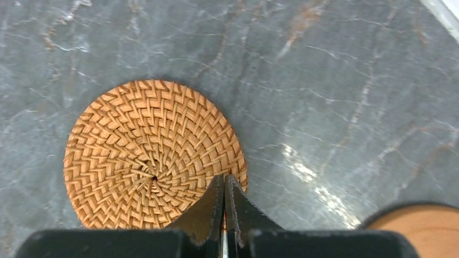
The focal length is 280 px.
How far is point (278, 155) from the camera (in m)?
0.156
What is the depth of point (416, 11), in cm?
14.1
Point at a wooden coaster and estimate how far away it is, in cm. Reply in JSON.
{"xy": [454, 241], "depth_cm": 14.9}
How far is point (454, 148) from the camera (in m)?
0.147
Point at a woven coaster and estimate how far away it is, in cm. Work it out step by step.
Pixel: (152, 142)
Opposite edges: (67, 190), (224, 118)
Apparent size = sqrt((224 - 67)^2 + (190 - 118)^2) = 173 px
Actual size: about 9.5 cm
Depth = focal length * actual size / apparent size = 280 * 9.5 / 173 = 15.4 cm
